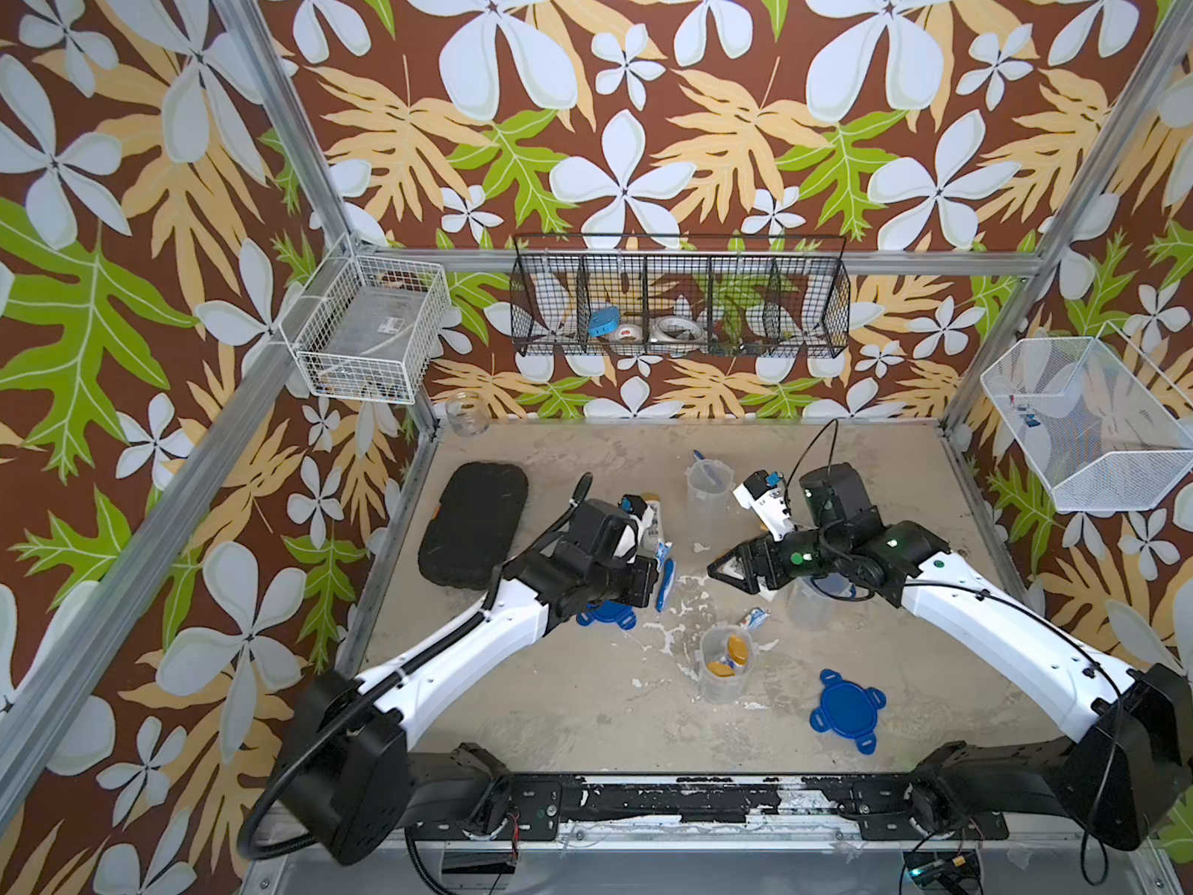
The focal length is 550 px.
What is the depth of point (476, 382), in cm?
118.4
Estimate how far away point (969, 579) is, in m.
0.526
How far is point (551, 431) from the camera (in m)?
1.225
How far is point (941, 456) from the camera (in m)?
1.184
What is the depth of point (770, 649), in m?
0.910
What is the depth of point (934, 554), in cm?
55.4
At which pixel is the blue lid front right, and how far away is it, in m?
(849, 709), 0.840 m
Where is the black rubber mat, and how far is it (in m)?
(470, 535), 0.964 m
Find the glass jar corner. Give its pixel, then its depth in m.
(469, 412), 1.240 m
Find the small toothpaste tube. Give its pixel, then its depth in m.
(757, 617), 0.931 m
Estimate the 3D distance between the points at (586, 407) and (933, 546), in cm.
85.6
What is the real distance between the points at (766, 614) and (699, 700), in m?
0.183
